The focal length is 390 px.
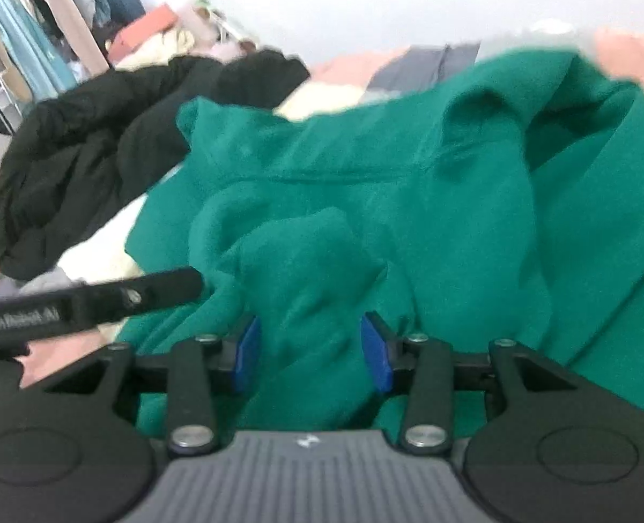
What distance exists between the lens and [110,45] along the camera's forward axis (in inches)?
59.47

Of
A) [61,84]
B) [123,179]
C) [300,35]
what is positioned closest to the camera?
[123,179]

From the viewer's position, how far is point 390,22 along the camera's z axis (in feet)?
4.42

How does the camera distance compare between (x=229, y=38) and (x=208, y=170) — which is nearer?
(x=208, y=170)

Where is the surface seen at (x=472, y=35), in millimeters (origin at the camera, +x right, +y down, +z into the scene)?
(585, -843, 1245)

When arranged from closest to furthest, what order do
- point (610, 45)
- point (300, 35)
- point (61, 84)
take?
point (610, 45)
point (61, 84)
point (300, 35)

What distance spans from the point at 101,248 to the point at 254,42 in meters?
1.53

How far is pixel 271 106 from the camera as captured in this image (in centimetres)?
58.9

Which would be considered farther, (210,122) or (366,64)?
(366,64)

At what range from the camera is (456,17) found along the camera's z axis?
1222 millimetres

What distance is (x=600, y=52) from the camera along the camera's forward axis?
321 mm

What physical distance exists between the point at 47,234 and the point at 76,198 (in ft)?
0.25

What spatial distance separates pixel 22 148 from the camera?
527 millimetres

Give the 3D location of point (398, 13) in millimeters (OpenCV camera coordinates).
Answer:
(310, -959, 1308)

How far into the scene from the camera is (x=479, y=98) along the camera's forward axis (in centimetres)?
21.7

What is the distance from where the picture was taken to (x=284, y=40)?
1.61 meters

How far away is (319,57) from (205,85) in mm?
1233

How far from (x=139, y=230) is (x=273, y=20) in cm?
157.5

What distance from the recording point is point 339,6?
1377mm

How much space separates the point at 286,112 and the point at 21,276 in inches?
19.17

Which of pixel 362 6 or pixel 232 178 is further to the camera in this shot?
pixel 362 6

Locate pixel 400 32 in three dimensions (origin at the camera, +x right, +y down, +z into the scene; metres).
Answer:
(0.326, -0.904, 1.369)

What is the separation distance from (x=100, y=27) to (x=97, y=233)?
5.047 feet
